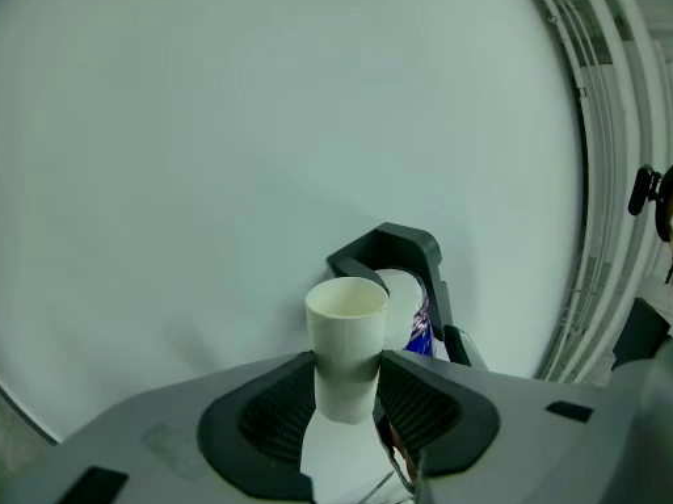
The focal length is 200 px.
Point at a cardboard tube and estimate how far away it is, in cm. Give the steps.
Pixel: (344, 310)
Endpoints: (312, 350), (381, 350)
Apparent span = 381 - 312 = 69 px
True span ≈ 3.4 cm
Distance = focal length · true span / apparent span = 200 · 3.4 / 69 = 9.9 cm
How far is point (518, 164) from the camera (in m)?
0.36
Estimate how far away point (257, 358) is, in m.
0.25
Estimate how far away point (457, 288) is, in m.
0.37
